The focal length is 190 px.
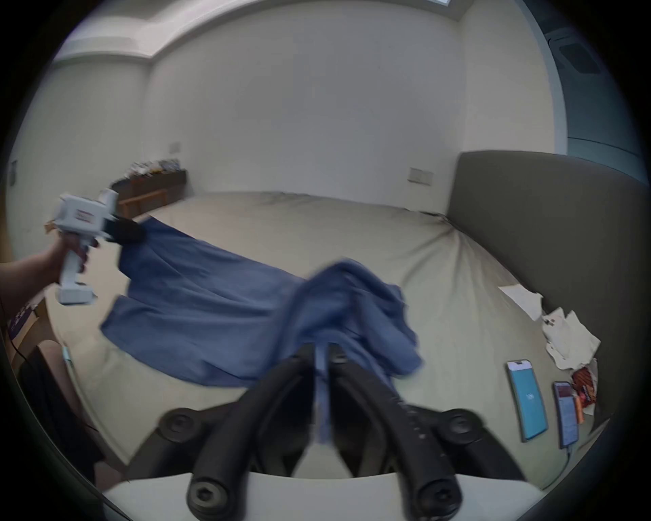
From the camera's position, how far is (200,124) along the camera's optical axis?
1178 mm

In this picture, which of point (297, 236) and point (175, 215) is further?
point (175, 215)

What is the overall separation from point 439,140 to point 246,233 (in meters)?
1.348

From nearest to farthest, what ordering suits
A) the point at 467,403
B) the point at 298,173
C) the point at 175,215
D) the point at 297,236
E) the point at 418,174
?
the point at 467,403, the point at 297,236, the point at 175,215, the point at 418,174, the point at 298,173

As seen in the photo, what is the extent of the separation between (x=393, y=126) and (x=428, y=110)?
296 millimetres

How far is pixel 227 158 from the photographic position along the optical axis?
1.309 m

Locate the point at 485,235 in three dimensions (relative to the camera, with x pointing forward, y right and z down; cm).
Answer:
(71.8, 77.4, -12.5)

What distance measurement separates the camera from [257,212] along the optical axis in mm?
886

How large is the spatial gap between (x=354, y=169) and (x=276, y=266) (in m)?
1.050

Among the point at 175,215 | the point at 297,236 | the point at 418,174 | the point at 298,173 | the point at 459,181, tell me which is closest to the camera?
the point at 297,236

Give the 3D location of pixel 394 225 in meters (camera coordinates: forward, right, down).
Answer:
(0.860, 0.325, -0.168)

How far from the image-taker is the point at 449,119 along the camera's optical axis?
91.5 cm

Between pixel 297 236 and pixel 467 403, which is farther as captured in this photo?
pixel 297 236

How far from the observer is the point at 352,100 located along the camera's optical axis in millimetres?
1000

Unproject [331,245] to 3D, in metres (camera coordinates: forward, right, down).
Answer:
(0.599, 0.018, -0.049)

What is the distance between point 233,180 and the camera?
1388 mm

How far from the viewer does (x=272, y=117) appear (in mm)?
1124

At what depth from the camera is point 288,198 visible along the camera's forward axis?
1.190 meters

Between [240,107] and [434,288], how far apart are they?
1714mm

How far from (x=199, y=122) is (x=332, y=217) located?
1569 mm

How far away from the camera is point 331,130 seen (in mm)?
1124

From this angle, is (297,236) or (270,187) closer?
(297,236)

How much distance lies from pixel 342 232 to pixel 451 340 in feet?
1.695
